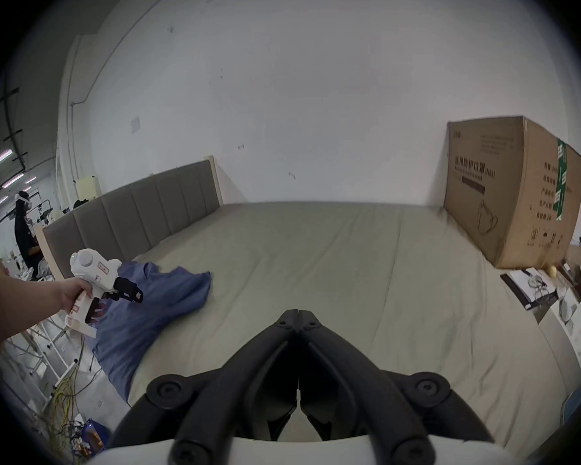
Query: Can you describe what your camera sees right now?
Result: A bed with a plain greenish-beige sheet and a padded grey headboard stands against a white wall, with dark blue fabric lying on its left side. A large cardboard box sits at the far right corner, and a hand at the left holds a white handheld device with a black end. Your own black gripper is at the bottom of the view.
Query: Report the depth value at the spot at x=221, y=338. [mm] Number only.
Result: 338
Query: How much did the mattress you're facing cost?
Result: Can't tell from the photo.
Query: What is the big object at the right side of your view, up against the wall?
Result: A cardboard box.
